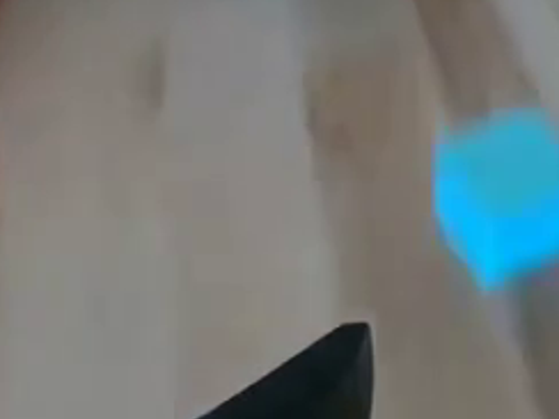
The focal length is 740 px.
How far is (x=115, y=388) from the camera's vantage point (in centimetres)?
19.3

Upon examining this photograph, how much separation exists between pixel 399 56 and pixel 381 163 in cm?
4.5

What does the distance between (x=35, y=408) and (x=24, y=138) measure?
0.289 ft

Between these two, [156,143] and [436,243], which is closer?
[436,243]

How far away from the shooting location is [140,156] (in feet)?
0.77

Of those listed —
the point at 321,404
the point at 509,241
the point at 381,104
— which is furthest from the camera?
the point at 381,104

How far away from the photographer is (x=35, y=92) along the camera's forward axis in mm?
257

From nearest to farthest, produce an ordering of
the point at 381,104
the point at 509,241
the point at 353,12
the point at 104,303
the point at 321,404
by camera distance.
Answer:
the point at 321,404 → the point at 509,241 → the point at 104,303 → the point at 381,104 → the point at 353,12

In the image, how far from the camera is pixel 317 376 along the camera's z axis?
0.285 ft

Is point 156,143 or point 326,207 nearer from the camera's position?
point 326,207

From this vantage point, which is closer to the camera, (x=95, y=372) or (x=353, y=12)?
(x=95, y=372)

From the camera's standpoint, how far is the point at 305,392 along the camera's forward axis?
0.08 m

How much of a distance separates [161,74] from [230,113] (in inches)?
1.14

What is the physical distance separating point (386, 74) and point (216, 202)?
0.223ft

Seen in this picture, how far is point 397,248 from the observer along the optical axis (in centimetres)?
20.1

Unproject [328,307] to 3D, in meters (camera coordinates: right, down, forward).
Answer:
(0.013, 0.025, 0.195)

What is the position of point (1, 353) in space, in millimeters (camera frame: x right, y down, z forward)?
(-66, 36, 204)

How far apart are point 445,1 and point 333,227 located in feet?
0.33

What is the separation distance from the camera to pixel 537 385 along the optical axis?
0.17 metres

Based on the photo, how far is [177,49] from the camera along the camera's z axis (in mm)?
260

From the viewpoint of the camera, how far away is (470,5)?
0.25 meters

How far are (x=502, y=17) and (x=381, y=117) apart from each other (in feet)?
0.20

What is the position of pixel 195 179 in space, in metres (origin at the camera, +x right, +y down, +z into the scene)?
(-0.022, -0.008, 0.227)
